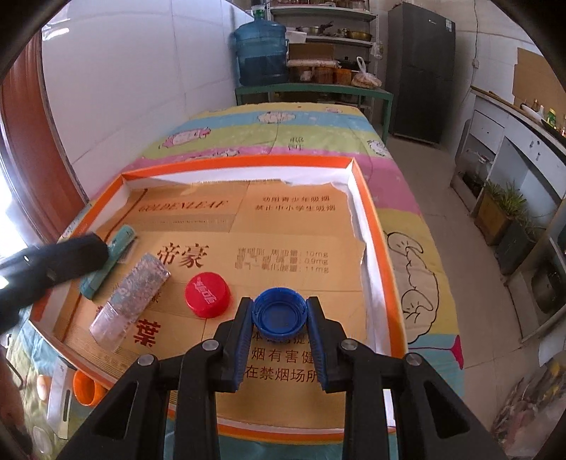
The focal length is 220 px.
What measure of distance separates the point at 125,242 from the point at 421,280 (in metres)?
0.256

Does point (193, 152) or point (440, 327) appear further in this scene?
point (193, 152)

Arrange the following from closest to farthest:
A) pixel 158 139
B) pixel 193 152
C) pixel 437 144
1. pixel 193 152
2. pixel 158 139
3. pixel 437 144

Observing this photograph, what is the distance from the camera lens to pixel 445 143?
61.56 inches

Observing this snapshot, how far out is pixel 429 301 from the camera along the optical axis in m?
0.129

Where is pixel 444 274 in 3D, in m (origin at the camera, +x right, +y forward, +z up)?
(0.138, 0.145, -0.023)

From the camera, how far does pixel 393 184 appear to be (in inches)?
9.02

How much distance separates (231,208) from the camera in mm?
200

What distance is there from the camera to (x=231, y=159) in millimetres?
214

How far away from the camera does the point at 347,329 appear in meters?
0.122

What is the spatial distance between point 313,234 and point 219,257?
0.076 meters

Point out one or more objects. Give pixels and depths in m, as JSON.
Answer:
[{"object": "red cap", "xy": [208, 294], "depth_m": 0.128}, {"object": "table", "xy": [311, 131], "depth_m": 0.348}, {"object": "blue cap", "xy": [278, 311], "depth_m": 0.121}, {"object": "shallow orange-rimmed tray", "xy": [368, 198], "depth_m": 0.157}]

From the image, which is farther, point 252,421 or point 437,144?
point 437,144

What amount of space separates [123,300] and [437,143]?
2.532 metres

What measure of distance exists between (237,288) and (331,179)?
0.148 metres

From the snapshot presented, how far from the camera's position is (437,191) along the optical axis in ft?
3.622

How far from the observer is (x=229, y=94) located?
2.723 ft

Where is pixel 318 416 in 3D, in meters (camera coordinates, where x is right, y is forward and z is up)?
(0.020, 0.090, -0.091)
